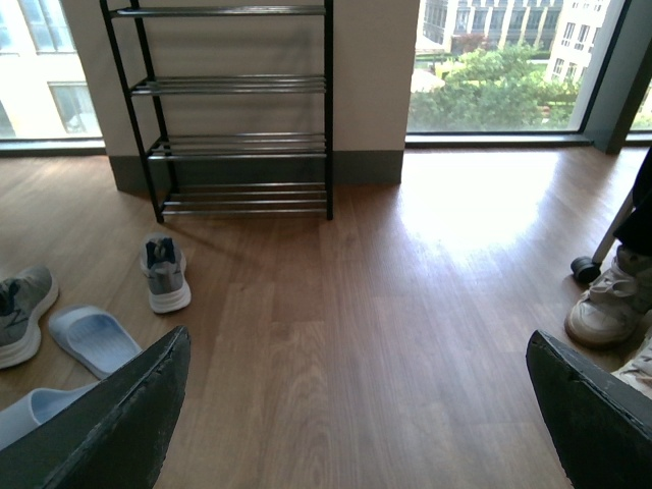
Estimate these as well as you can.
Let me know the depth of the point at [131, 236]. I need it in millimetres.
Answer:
1080 millimetres
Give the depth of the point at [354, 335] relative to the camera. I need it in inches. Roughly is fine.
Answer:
31 inches
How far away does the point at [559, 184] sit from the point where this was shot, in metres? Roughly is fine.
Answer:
1.40 metres
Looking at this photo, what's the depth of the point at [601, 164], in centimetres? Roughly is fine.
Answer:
155 centimetres
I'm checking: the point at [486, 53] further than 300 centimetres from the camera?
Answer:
nope
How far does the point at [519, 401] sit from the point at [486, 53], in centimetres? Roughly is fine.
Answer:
137 centimetres
